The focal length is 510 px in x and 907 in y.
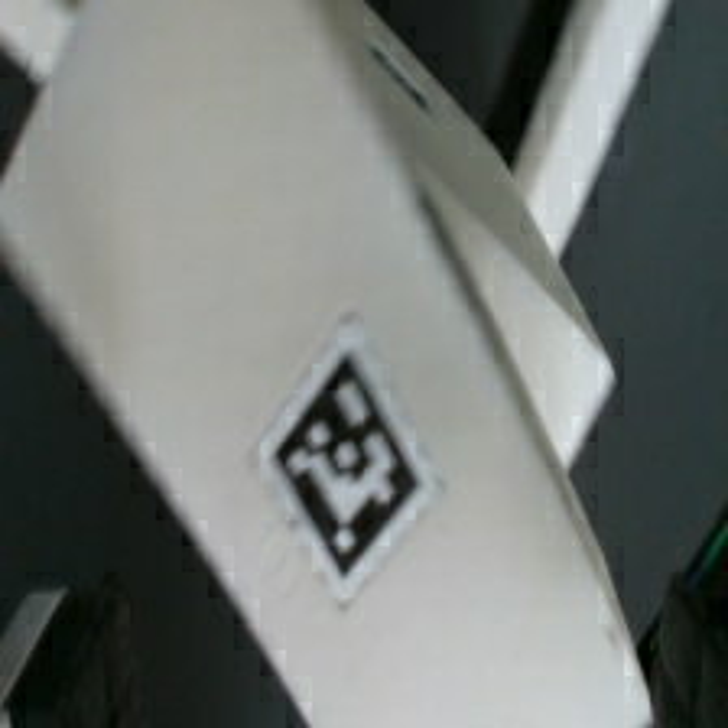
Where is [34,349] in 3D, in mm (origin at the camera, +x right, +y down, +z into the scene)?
(-182, -3, 280)

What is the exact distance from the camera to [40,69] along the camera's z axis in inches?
8.93

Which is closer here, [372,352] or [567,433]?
[372,352]

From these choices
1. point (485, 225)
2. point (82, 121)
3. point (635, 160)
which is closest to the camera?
point (82, 121)

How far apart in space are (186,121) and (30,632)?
50 millimetres

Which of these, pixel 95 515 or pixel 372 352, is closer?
pixel 372 352

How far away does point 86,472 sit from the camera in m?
0.299

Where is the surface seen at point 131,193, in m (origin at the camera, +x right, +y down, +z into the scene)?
(-0.043, -0.017, 0.093)

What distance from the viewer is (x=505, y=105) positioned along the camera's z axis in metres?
0.251

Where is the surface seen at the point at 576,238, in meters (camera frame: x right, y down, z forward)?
(0.108, -0.035, 0.267)

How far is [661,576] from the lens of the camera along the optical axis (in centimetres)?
32.0

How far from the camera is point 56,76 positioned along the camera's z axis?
89mm

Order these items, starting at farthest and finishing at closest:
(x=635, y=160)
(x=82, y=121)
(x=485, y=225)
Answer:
(x=635, y=160), (x=485, y=225), (x=82, y=121)

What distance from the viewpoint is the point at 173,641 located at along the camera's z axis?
329 millimetres

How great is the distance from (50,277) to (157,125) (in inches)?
1.10

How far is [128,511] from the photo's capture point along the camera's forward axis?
30.5 cm

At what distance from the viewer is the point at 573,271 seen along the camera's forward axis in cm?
27.1

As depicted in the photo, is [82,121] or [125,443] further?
[125,443]

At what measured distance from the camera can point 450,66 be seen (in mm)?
247

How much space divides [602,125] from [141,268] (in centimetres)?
20.0

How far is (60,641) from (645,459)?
308 millimetres

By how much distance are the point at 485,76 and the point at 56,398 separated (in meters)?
0.250

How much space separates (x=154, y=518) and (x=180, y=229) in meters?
0.242
